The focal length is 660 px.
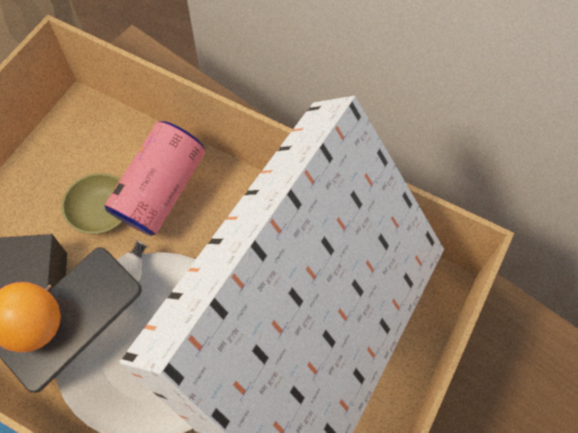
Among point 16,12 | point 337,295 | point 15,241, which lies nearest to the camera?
point 337,295

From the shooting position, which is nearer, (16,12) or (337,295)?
(337,295)

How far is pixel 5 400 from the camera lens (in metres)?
0.72

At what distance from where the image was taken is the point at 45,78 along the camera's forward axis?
84.8 centimetres

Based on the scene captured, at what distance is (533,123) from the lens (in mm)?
736

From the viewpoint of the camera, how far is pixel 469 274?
0.79m

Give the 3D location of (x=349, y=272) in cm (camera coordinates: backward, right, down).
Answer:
(-58.0, 5.4, 5.0)

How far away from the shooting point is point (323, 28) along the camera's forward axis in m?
0.87

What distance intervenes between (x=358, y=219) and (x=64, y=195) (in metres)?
0.40

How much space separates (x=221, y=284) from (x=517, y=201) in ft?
1.72

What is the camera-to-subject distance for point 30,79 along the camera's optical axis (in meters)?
0.82

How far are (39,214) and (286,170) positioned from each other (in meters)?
0.41

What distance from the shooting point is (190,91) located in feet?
2.54

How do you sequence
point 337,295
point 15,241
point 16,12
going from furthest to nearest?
1. point 16,12
2. point 15,241
3. point 337,295

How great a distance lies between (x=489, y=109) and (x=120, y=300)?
46.9 centimetres

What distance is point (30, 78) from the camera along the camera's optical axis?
82.1 cm

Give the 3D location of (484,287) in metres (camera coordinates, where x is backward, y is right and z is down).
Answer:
(-0.658, 0.197, 0.071)

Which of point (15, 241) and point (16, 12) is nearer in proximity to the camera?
point (15, 241)

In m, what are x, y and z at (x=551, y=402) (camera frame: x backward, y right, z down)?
(-0.725, 0.292, 0.208)

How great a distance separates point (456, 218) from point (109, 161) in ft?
1.45

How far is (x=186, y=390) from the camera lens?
455mm

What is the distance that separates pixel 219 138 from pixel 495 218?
1.324 ft
